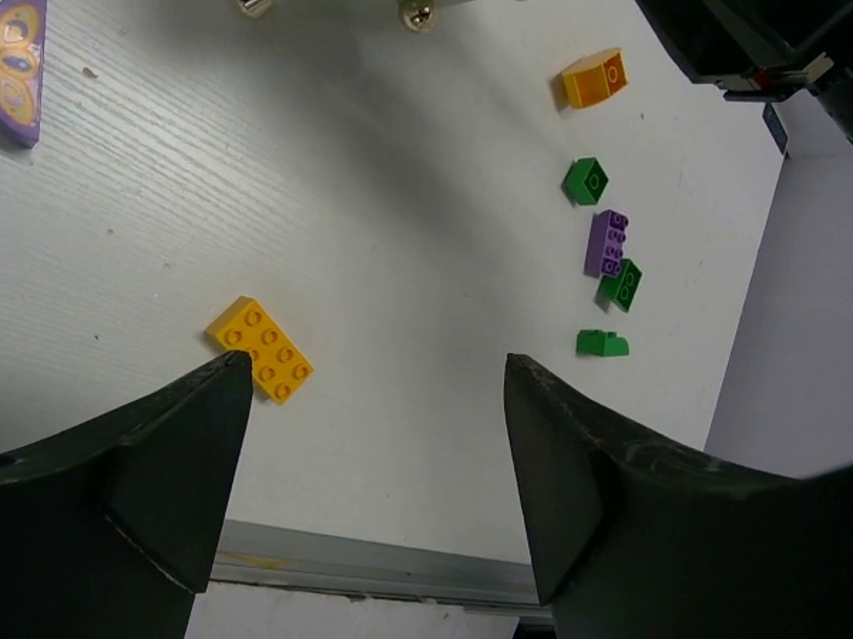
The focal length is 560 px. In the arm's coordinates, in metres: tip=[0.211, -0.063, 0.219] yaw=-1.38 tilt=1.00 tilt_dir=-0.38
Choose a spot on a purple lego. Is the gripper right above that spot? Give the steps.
Purple lego: at (12, 47)
Spot straight below the gripper: (145, 304)
Error right in the picture ≈ -0.059 m
Error up in the picture ≈ 0.116 m
Picture right, in the arm's axes = (cos(yaw), sin(yaw)) = (cos(-1.38), sin(-1.38)) = (0.190, -0.982)
Picture up, in the arm's axes = (-sin(yaw), cos(yaw)) = (0.982, 0.190)
Move = error right · picture right + error up · picture up = -0.059 · (0.190, -0.982) + 0.116 · (0.982, 0.190) = (0.103, 0.080) m
Target = tip + move = (0.211, -0.063) + (0.103, 0.080) = (0.314, 0.017) m
Length of the move = √(0.103² + 0.080²) = 0.130 m
Lined up (within 0.02 m)? 0.130 ≥ 0.02, so no
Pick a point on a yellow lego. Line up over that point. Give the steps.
Yellow lego: at (245, 326)
Spot straight below the gripper: (145, 304)
Error right in the picture ≈ 0.050 m
Error up in the picture ≈ -0.015 m
Picture right, in the arm's axes = (cos(yaw), sin(yaw)) = (cos(-1.38), sin(-1.38)) = (0.190, -0.982)
Picture up, in the arm's axes = (-sin(yaw), cos(yaw)) = (0.982, 0.190)
Move = error right · picture right + error up · picture up = 0.050 · (0.190, -0.982) + (-0.015) · (0.982, 0.190) = (-0.005, -0.052) m
Target = tip + move = (0.211, -0.063) + (-0.005, -0.052) = (0.206, -0.115) m
Length of the move = √((-0.005)² + (-0.052)²) = 0.052 m
Already lined up (within 0.02 m)? 0.052 ≥ 0.02, so no
